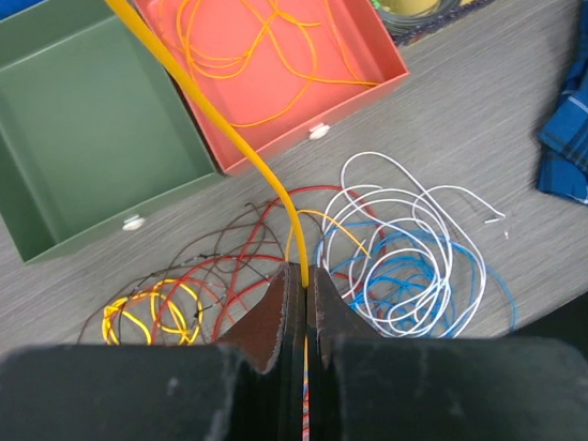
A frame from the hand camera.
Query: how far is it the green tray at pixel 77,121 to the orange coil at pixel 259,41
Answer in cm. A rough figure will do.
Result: 20 cm
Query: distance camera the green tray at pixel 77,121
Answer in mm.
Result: 423 mm
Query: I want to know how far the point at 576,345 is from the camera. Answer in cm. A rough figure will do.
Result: 42 cm
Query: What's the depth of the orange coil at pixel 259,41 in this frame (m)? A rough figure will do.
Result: 0.42 m
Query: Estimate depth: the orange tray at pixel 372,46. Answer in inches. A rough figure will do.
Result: 16 in
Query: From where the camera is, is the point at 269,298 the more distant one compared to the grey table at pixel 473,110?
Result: no
